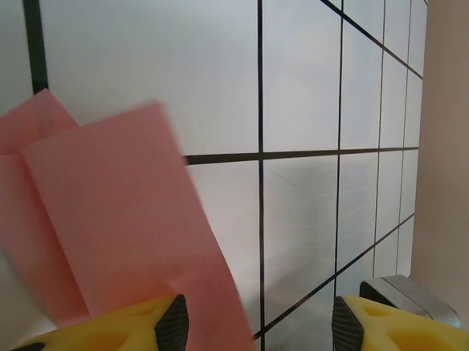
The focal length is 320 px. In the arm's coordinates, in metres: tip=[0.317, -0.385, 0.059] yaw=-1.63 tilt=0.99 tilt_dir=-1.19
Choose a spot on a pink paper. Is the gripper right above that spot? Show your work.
Pink paper: at (40, 116)
Spot straight below the gripper: (159, 276)
Offset right in the image ≈ -0.037 m
Offset up in the image ≈ 0.056 m
Image right, in the arm's axes = (cos(yaw), sin(yaw)) = (cos(-1.63), sin(-1.63)) = (-0.059, -0.998)
Image up, in the arm's axes = (-sin(yaw), cos(yaw)) = (0.998, -0.059)
Move = offset right * image right + offset up * image up = -0.037 * (-0.059, -0.998) + 0.056 * (0.998, -0.059) = (0.058, 0.034) m
Target = tip + move = (0.317, -0.385) + (0.058, 0.034) = (0.375, -0.351) m
Distance to move = sqrt(0.058^2 + 0.034^2) = 0.067 m
Lined up (within 0.02 m)? 0.067 >= 0.02, so no
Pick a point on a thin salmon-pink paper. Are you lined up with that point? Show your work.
Thin salmon-pink paper: at (115, 186)
Spot straight below the gripper: (159, 276)
Offset right in the image ≈ -0.016 m
Offset up in the image ≈ 0.035 m
Image right, in the arm's axes = (cos(yaw), sin(yaw)) = (cos(-1.63), sin(-1.63)) = (-0.059, -0.998)
Image up, in the arm's axes = (-sin(yaw), cos(yaw)) = (0.998, -0.059)
Move = offset right * image right + offset up * image up = -0.016 * (-0.059, -0.998) + 0.035 * (0.998, -0.059) = (0.036, 0.014) m
Target = tip + move = (0.317, -0.385) + (0.036, 0.014) = (0.353, -0.371) m
Distance to move = sqrt(0.036^2 + 0.014^2) = 0.039 m
Lined up (within 0.02 m)? 0.039 >= 0.02, so no
